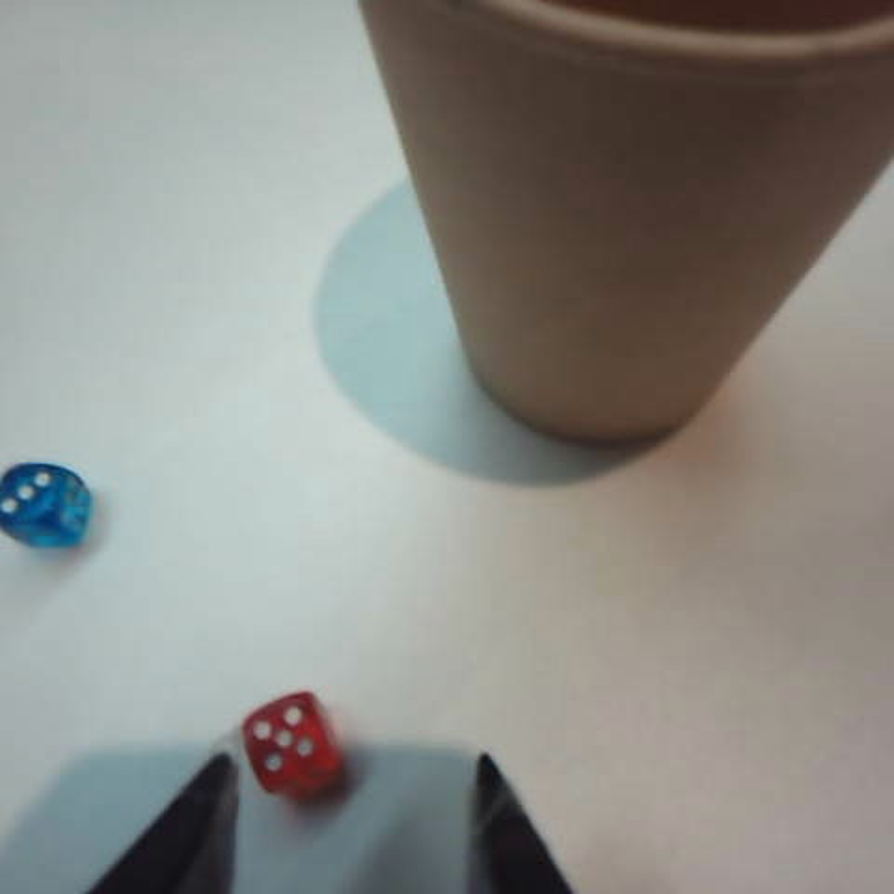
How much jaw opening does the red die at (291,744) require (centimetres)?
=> 1.2 centimetres
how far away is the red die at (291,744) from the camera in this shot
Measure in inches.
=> 4.9 inches
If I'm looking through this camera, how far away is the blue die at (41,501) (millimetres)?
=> 143 millimetres
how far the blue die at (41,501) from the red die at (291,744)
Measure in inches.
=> 2.3 inches
